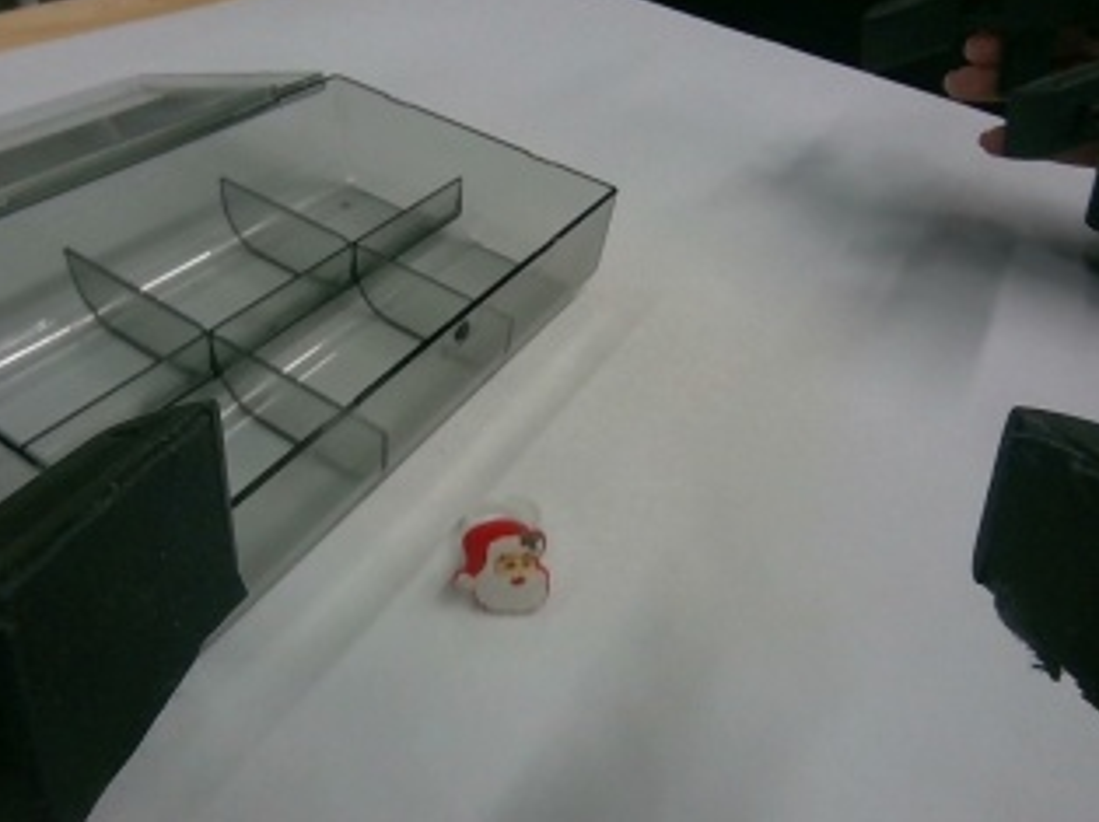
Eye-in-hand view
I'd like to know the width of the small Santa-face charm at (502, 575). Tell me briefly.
That'd be about 0.7 inches.
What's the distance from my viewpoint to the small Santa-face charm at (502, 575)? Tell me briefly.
Maybe 7.1 inches.
